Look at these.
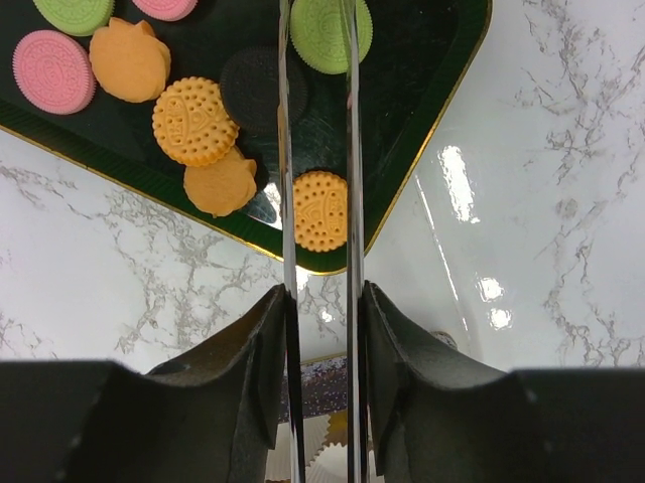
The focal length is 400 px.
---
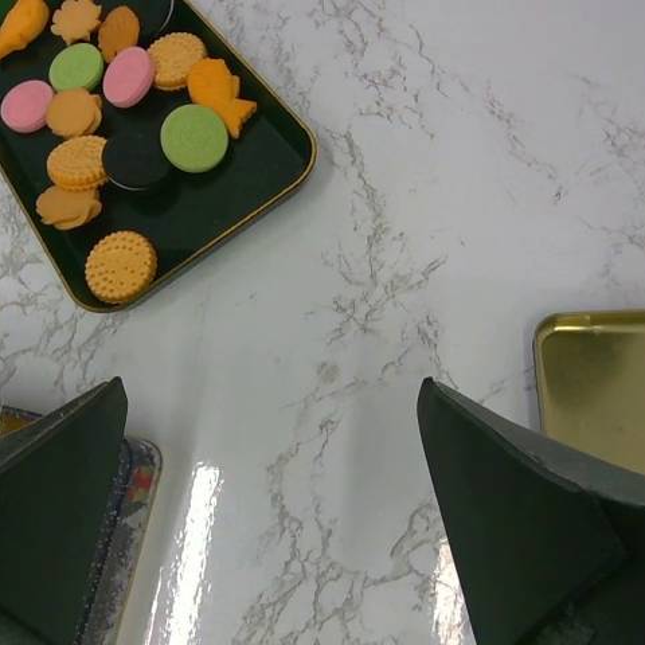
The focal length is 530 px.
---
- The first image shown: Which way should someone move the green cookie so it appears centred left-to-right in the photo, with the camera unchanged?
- right
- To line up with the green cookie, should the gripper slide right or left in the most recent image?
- left
